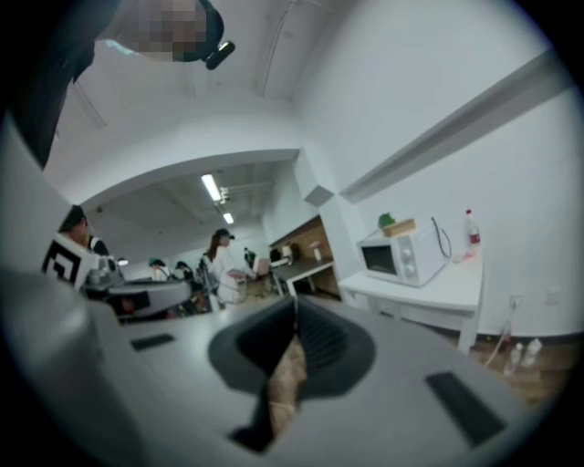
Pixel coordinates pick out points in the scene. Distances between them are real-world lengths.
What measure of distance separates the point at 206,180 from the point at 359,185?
2.87m

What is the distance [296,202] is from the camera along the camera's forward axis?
2422mm

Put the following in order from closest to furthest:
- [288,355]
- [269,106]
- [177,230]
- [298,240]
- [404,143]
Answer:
[404,143]
[288,355]
[269,106]
[298,240]
[177,230]

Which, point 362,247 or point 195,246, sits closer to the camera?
point 362,247

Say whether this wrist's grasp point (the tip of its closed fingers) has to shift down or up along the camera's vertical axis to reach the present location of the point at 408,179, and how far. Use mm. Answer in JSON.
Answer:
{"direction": "up", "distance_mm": 419}

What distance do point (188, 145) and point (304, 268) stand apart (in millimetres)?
2124

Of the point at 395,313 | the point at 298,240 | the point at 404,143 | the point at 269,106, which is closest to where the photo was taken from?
the point at 404,143

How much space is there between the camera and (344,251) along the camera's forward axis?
1411 millimetres

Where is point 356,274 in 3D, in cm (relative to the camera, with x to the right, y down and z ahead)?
(46.6, 34.2, 96.7)

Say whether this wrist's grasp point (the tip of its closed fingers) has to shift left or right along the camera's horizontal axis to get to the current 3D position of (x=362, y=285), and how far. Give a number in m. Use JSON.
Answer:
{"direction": "right", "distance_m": 0.418}

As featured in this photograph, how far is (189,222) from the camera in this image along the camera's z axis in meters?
5.40

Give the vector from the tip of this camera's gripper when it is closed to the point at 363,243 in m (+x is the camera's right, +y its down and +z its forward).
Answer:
(0.432, 0.032, 0.689)

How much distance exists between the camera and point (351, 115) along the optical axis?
87.6 centimetres

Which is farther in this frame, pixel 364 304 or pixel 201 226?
pixel 201 226

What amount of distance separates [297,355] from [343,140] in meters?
2.16

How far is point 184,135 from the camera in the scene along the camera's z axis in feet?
3.42

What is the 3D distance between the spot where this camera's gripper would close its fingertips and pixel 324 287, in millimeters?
2710

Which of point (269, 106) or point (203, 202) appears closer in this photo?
point (269, 106)

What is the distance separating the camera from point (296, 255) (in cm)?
319.1

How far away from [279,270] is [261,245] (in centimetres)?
422.1

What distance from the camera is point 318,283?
2.75m

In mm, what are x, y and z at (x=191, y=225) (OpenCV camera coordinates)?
(-4828, -175, 5417)

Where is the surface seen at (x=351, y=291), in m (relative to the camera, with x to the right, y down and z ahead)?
(0.393, 0.433, 0.865)

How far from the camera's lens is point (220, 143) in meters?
1.16

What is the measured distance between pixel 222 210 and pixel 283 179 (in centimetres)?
291.6

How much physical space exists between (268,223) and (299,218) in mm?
2957

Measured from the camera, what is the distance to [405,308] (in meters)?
0.97
